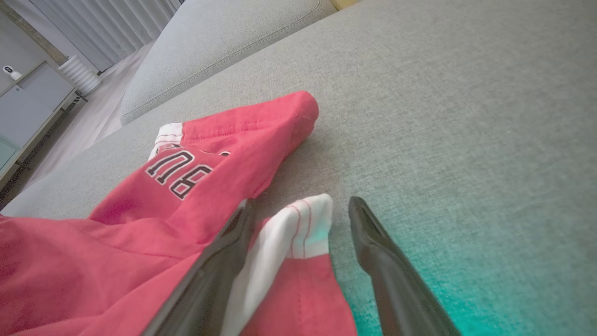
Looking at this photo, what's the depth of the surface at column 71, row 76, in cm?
The depth is 239.6 centimeters.

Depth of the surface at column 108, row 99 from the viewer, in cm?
Depth: 203.8 centimeters.

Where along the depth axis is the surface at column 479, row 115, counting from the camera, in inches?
That's 4.4 inches.

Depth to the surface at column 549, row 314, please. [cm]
It's about 6.9 centimeters away.

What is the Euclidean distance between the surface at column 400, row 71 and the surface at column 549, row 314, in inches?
Close to 5.7 inches.

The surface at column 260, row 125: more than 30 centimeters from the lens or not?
No.

